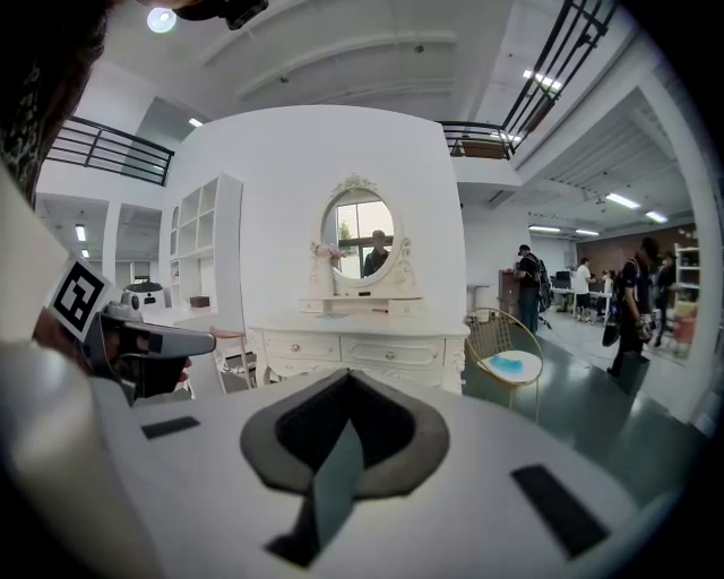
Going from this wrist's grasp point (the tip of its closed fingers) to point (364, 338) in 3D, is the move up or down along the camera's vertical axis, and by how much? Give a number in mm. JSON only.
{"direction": "down", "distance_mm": 132}

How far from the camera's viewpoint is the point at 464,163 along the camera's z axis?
6.892 feet

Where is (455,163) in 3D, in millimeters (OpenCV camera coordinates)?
(1569, -2008, 2127)

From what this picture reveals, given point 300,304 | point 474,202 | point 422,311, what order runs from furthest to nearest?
point 474,202 > point 300,304 > point 422,311

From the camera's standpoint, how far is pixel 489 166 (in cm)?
201.0

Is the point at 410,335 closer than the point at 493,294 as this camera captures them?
Yes

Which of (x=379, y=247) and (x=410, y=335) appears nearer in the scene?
(x=410, y=335)

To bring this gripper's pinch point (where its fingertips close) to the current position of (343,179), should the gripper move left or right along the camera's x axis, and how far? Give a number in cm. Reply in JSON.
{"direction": "left", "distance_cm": 7.8}

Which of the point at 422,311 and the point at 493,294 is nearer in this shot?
the point at 422,311

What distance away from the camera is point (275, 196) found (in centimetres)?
113.9

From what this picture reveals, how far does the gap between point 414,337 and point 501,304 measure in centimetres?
392.4

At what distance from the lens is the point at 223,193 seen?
105.6 centimetres

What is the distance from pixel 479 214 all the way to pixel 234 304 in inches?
176.88

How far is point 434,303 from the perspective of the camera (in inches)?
36.92

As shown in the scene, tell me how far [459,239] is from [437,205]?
243mm

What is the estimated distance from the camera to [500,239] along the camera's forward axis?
9.994 ft

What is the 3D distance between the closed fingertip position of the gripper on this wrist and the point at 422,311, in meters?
0.728

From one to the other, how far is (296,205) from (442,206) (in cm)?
95.9

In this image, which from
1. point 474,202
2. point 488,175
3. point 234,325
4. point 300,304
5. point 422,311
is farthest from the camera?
point 474,202

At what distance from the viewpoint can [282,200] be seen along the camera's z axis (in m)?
1.124

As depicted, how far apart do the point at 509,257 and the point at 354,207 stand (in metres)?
3.960

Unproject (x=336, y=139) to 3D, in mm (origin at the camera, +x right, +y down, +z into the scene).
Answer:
(-142, -1073, 986)

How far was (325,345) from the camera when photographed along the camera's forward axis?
67.7 centimetres

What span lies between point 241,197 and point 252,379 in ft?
4.802

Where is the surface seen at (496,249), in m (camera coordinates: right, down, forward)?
(3.063, -0.887, 3.094)

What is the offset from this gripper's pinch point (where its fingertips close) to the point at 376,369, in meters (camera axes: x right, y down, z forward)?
(0.083, 0.254, 0.514)

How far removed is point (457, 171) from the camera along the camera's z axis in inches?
84.26
